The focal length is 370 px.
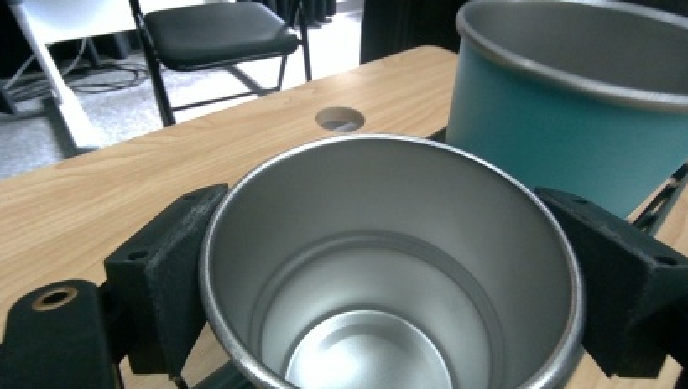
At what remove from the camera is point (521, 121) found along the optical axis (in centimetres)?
10.0

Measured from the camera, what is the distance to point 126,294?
0.065 metres

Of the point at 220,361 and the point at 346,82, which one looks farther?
the point at 346,82

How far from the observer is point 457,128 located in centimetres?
12.7

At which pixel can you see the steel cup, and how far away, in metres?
[391,270], 0.118 metres

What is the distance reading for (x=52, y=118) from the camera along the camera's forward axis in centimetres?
139.1

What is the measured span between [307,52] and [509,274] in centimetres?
108.3

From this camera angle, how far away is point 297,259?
0.108 m

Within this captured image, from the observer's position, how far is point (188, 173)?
11.58 inches

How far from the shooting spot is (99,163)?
29.7 cm

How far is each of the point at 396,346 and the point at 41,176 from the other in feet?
1.014

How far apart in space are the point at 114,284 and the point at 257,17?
1149 mm

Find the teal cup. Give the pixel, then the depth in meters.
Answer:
[578, 103], 0.088 meters

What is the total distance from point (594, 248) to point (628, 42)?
0.346 ft

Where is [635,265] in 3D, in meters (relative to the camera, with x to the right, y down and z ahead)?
(0.053, 0.013, 0.065)

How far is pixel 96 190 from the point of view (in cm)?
27.4

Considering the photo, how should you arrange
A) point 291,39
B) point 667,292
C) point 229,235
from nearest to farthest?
1. point 667,292
2. point 229,235
3. point 291,39

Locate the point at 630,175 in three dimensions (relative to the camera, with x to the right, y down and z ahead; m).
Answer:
(0.079, -0.005, 0.099)

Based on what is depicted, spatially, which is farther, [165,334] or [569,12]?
[569,12]
